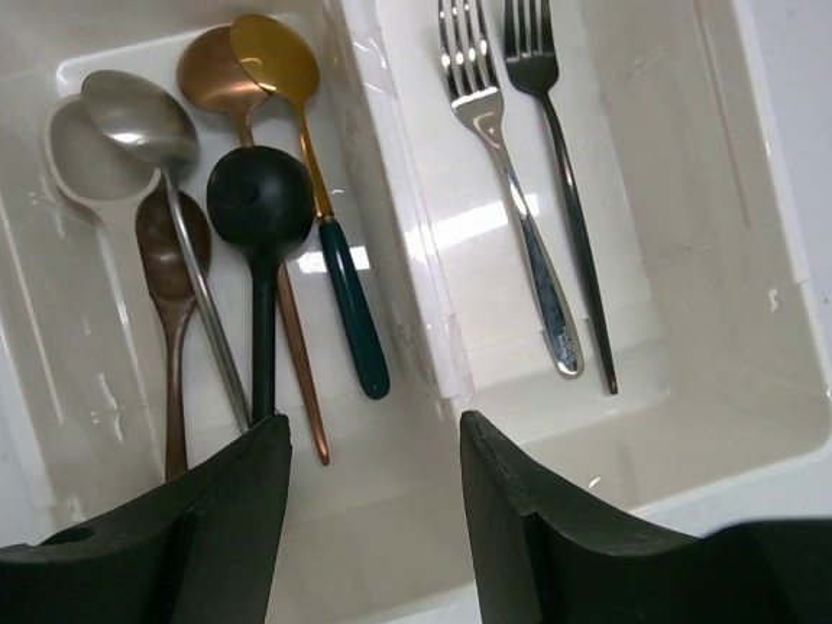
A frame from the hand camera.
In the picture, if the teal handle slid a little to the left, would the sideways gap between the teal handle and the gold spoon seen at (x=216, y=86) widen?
no
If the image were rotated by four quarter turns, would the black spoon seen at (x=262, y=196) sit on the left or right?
left
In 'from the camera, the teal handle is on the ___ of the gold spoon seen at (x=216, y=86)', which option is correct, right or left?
right
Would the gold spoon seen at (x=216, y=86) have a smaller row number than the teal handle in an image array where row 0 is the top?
yes
